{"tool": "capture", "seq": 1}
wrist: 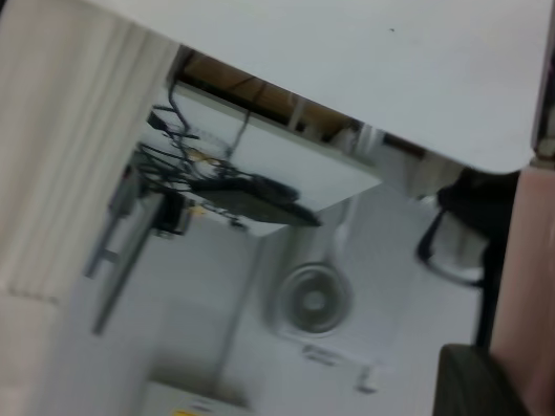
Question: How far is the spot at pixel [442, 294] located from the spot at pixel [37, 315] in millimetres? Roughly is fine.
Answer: 2774 mm

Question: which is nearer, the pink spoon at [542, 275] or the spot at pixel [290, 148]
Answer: the pink spoon at [542, 275]

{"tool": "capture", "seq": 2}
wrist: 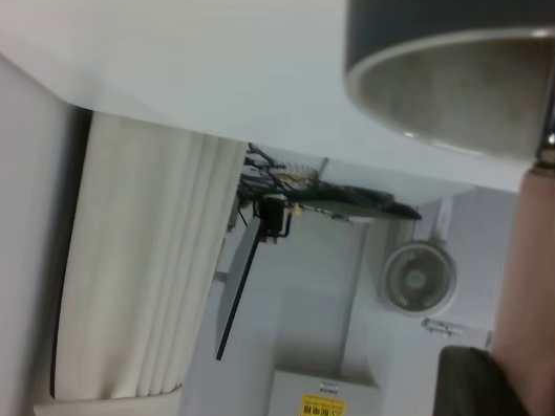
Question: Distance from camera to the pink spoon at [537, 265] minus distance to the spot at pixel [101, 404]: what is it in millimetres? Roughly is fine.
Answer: -652 mm

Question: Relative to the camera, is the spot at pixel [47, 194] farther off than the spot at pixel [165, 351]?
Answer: no

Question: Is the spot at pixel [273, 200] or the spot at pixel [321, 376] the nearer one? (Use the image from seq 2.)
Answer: the spot at pixel [273, 200]

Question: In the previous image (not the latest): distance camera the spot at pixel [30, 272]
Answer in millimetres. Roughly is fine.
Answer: 748 mm

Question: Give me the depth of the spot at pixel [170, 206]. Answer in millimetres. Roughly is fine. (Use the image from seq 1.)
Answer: 2393 mm

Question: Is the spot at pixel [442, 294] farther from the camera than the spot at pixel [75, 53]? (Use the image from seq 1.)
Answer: yes

